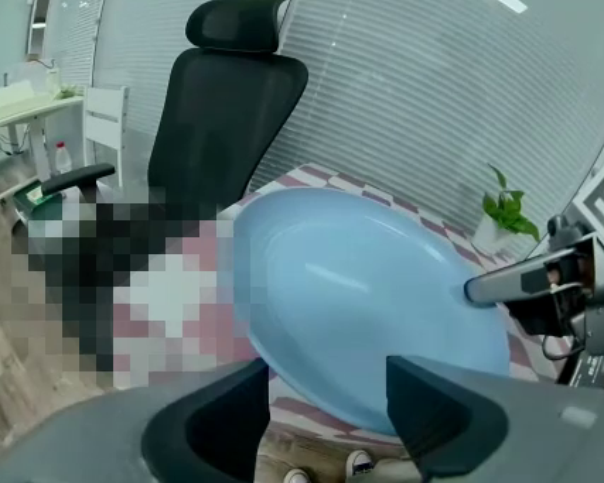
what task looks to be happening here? Tabletop manipulation, possibly handling a blue plate
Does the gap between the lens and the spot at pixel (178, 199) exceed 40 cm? yes
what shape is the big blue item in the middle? It's an oval with rounded edges.
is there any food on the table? No, there's no food visible on the table.
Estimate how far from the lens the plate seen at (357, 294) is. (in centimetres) 16.1
